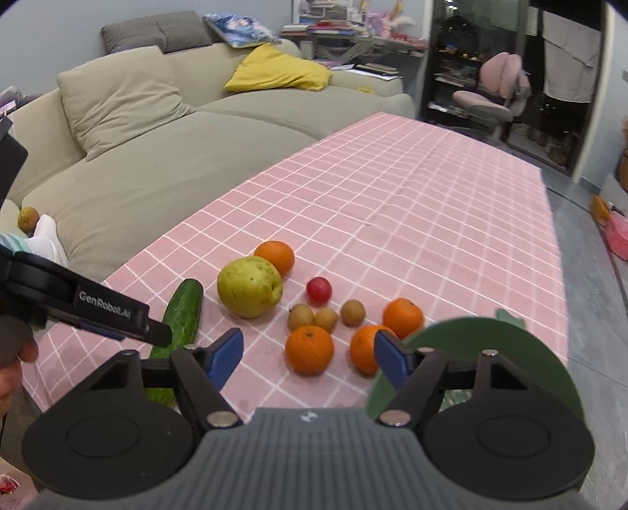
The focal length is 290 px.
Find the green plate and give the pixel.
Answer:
(490, 345)

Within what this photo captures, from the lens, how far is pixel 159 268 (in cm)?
35.7

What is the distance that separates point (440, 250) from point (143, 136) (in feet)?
2.781

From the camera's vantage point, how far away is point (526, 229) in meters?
0.443

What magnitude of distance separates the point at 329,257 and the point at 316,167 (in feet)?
0.867

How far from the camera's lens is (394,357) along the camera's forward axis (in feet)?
0.334

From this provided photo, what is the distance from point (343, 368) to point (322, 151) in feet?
1.670

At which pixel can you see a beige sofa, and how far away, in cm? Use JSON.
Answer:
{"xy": [157, 164], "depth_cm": 58.2}

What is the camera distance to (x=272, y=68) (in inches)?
43.24

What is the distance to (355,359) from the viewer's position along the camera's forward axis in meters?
0.250

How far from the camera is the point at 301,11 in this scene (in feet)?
4.705

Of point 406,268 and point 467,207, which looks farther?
point 467,207

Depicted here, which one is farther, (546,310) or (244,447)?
(546,310)

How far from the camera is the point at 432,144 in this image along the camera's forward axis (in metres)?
0.711

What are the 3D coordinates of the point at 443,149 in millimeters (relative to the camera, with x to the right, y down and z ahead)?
(352, -302, 690)

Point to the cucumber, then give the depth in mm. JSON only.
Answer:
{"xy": [182, 313], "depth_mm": 266}

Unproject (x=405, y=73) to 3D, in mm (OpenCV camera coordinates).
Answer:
(793, -1606, 2025)

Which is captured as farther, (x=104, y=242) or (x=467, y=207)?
(x=467, y=207)

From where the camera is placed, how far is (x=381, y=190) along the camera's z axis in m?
0.506

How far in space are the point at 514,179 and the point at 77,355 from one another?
935 mm
